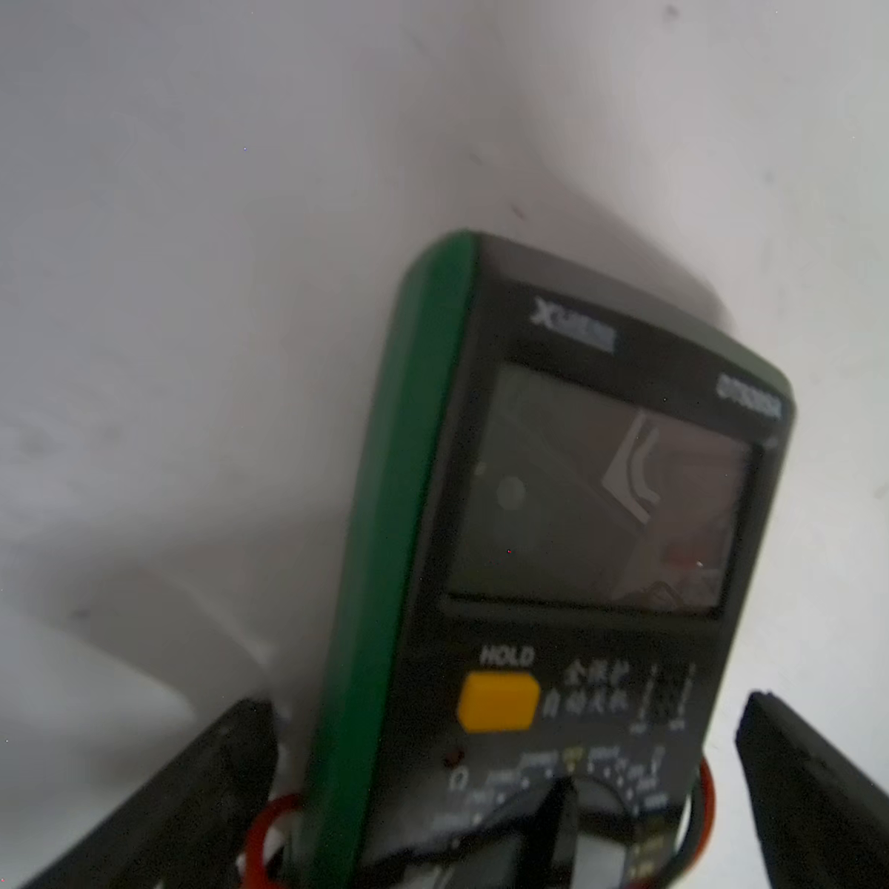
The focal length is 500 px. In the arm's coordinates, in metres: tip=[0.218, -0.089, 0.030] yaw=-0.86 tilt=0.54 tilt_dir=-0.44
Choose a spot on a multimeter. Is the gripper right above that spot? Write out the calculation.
Multimeter: pixel (573, 449)
Where the gripper would land: (509, 716)
Gap right in the image ≈ 0.010 m
Gap up in the image ≈ 0.050 m
Image right, in the arm's axes = (cos(yaw), sin(yaw)) = (cos(-0.86), sin(-0.86)) = (0.652, -0.758)
Image up, in the arm's axes = (-sin(yaw), cos(yaw)) = (0.758, 0.652)
Move = gap right * image right + gap up * image up = 0.010 * (0.652, -0.758) + 0.050 * (0.758, 0.652) = (0.044, 0.025) m
Target = tip + move = (0.218, -0.089) + (0.044, 0.025) = (0.262, -0.064) m
Length of the move = sqrt(0.044^2 + 0.025^2) = 0.051 m
Lined up (within 0.02 m)? 0.051 >= 0.02, so no
